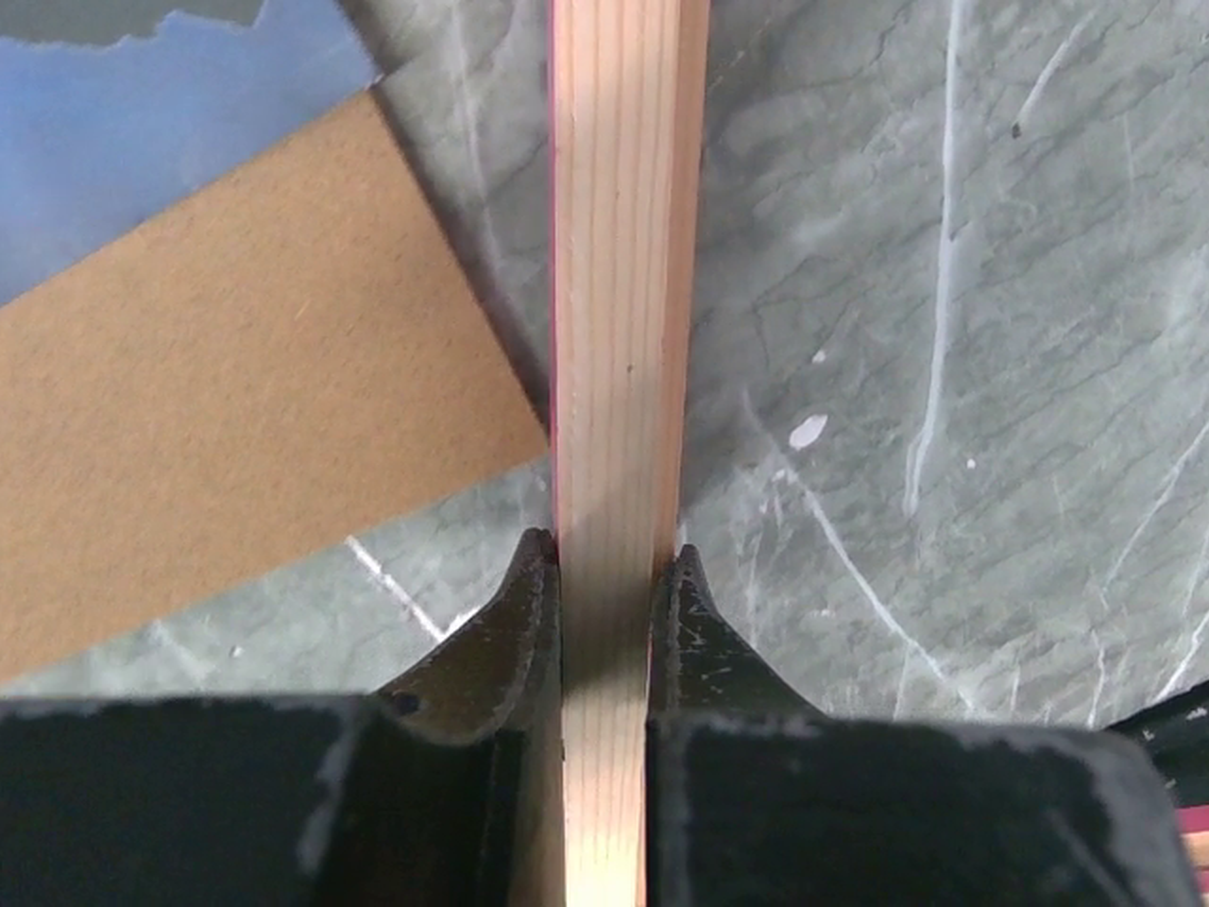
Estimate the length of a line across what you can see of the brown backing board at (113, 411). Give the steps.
Real span ≈ 5.9 cm
Edge pixels: (48, 282), (206, 594)
Span in pixels = √((206 - 48)² + (594 - 282)²) = 350 px
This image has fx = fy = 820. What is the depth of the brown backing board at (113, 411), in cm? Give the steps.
Depth = focal length · real span / span in pixels = 820 · 5.9 / 350 = 13.8 cm
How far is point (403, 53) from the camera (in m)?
0.114
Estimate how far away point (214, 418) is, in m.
0.131
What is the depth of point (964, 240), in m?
0.144
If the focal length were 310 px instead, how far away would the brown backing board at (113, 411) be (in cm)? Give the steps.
Depth = focal length · real span / span in pixels = 310 · 5.9 / 350 = 5.2 cm
